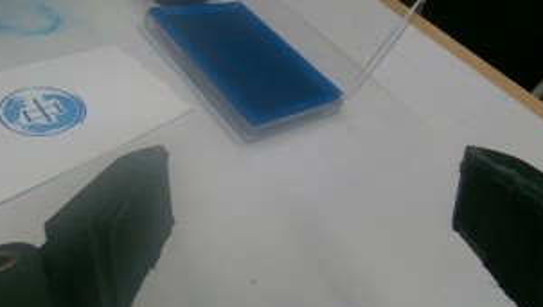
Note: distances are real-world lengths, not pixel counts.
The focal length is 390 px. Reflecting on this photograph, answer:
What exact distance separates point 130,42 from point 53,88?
0.071 meters

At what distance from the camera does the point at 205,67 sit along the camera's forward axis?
0.258m

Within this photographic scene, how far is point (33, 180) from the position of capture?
0.602 feet

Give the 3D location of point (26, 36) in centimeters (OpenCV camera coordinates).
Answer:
(-15.7, -7.5, 25.3)

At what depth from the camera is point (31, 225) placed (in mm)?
168

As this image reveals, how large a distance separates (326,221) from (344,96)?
10.5 centimetres

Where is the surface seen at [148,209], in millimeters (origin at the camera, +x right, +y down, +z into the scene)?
(-25, 12, 81)

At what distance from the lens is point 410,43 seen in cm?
42.3

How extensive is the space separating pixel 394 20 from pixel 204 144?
0.157 metres

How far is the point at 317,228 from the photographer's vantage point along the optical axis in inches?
8.24

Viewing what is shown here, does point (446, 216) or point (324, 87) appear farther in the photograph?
point (324, 87)

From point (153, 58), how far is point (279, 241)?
159mm

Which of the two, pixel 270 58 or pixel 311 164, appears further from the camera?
pixel 270 58

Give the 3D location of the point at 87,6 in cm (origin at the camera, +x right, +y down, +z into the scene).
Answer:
(-13.8, -11.0, 29.6)

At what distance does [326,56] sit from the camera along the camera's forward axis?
34.5cm

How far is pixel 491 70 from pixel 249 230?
17.07 inches

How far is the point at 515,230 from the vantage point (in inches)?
2.91

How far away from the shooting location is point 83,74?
0.798ft

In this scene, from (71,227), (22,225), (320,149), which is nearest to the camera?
(71,227)

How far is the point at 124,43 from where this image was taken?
27.7 cm

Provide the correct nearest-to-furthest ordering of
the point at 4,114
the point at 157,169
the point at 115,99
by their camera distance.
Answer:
1. the point at 157,169
2. the point at 4,114
3. the point at 115,99

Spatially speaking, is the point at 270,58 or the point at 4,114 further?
the point at 270,58

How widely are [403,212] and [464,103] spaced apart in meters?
0.181
